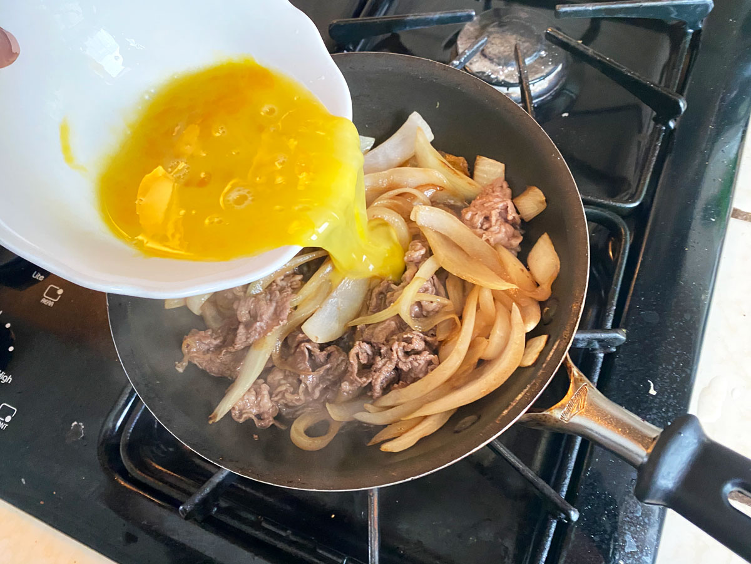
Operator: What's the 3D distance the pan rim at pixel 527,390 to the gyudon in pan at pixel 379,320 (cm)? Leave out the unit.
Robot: 9.3
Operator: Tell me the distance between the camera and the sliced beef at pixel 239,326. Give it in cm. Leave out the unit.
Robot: 35.4
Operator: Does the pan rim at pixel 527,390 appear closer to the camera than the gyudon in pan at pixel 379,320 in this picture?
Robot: Yes.
